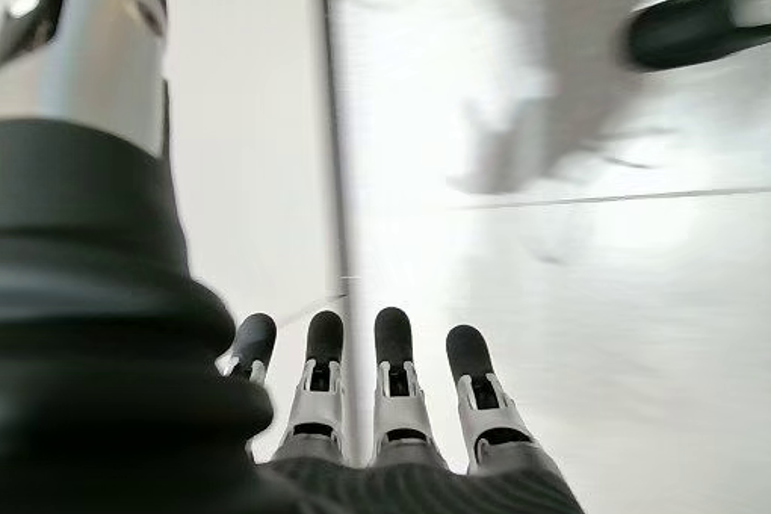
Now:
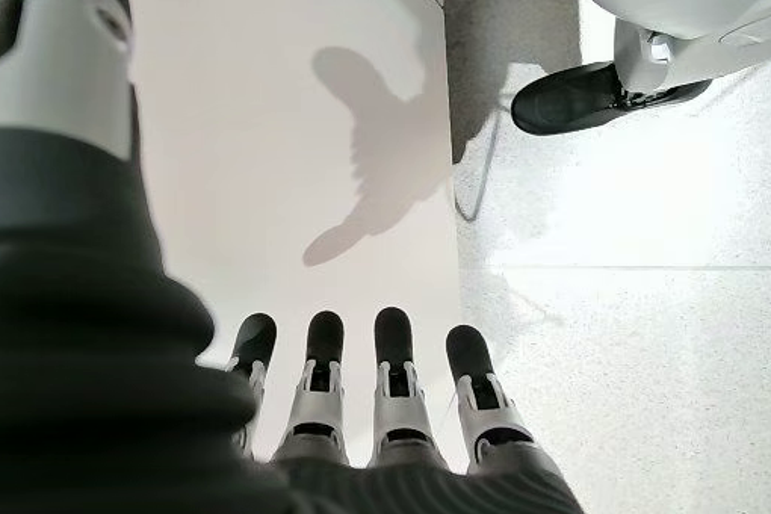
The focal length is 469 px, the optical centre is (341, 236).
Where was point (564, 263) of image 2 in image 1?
[445, 202]
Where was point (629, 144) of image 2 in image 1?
[491, 89]
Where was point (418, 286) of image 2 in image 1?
[268, 194]
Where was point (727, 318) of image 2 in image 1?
[577, 243]
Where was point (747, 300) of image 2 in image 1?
[593, 225]
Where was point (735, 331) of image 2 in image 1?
[584, 255]
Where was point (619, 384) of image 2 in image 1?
[490, 309]
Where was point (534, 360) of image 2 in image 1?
[422, 292]
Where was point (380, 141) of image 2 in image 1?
[209, 57]
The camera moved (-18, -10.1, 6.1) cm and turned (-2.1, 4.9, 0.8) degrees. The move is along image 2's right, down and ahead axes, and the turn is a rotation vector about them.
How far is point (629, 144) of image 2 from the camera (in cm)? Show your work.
Match in image 1: (491, 89)
Lens distortion: too large to triangulate
Depth by eye: about 51.7 cm
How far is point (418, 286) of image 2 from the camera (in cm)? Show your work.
Match in image 1: (268, 194)
Lens distortion: small
Without the rotation = (268, 194) rotated by (2.1, -4.9, -0.8) degrees = (225, 177)
Disparity in x = 225 - 418 = -193 px
Pixels from centre = 225 - 341 = -116 px
Depth = (focal length * move right - pixels from centre * move ahead) / disparity = (469 * (-18) - (-116) * 6.1) / (-193) = (-8442 - (-707.6)) / (-193) = -7734.4 / (-193) = 40.1 cm
